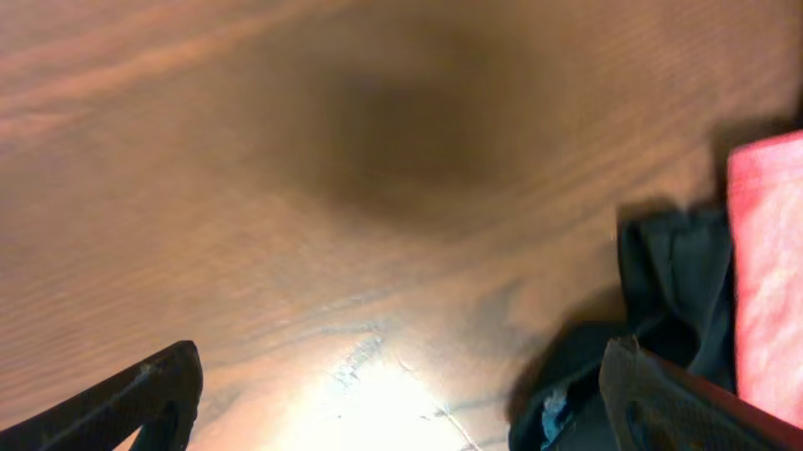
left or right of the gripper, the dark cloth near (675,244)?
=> right
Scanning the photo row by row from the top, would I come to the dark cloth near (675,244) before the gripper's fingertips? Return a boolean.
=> true
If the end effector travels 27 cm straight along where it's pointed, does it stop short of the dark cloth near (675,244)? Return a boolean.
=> false
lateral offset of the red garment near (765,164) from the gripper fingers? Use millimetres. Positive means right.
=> 184
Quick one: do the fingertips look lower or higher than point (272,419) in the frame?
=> higher
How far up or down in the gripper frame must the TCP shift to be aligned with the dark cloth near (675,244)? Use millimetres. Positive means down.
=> 25
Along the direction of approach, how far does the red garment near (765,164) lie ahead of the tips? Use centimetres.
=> 12.6
